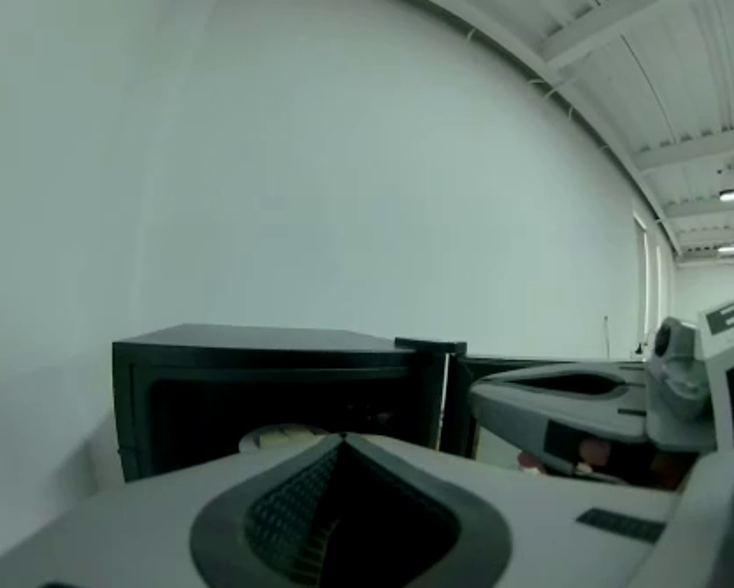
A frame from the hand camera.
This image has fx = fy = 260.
I want to know how far the point at 380,306 is from the point at 550,264. (in inches) Digits only.
41.1

Which one is farther, camera-wise: the point at 474,348 or the point at 380,306?
point at 474,348

What's the range from the camera to the point at 116,316? (in inches) Digits only.
19.8

Give me the depth of the point at 482,232. (in inches) Digits only.
41.1

